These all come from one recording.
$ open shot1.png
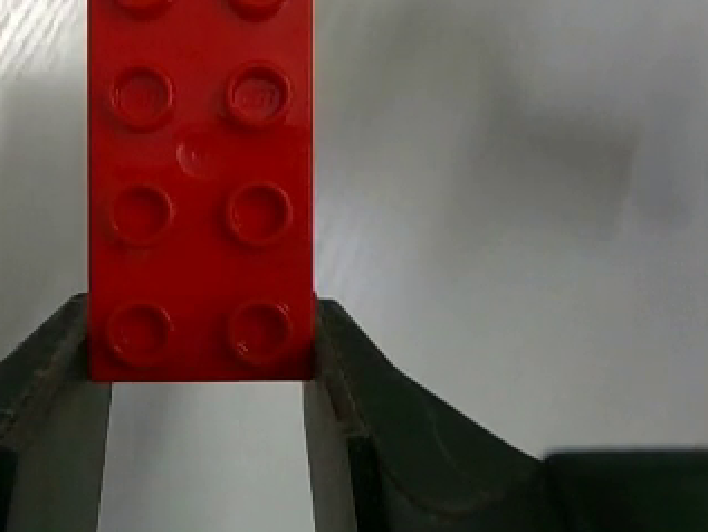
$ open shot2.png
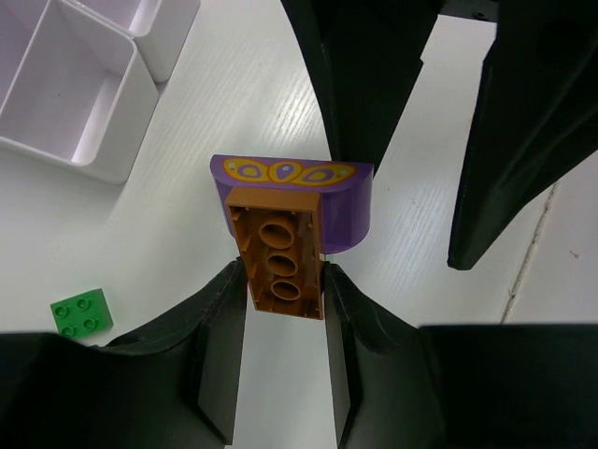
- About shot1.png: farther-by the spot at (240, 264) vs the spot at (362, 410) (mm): 32
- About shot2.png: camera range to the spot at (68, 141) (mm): 285
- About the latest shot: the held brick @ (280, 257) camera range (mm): 147
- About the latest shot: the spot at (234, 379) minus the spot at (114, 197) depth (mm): -186
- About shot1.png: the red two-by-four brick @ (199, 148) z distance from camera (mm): 125
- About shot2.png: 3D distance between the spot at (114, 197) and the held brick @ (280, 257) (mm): 217
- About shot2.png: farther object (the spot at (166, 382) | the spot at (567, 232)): spot at (567, 232)
